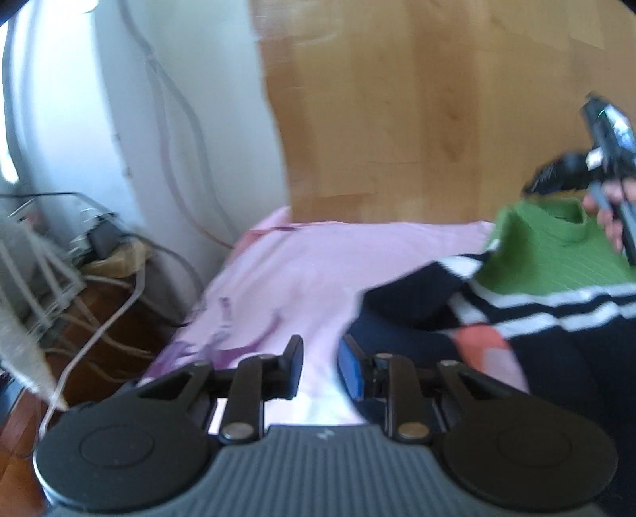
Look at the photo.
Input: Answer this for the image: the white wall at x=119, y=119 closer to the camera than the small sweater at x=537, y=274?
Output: Nope
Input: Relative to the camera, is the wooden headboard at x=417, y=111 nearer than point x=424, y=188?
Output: Yep
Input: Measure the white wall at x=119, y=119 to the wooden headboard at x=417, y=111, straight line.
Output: Roughly 510 mm
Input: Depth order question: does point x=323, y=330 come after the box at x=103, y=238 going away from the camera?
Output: Nope
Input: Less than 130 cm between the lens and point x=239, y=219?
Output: Yep
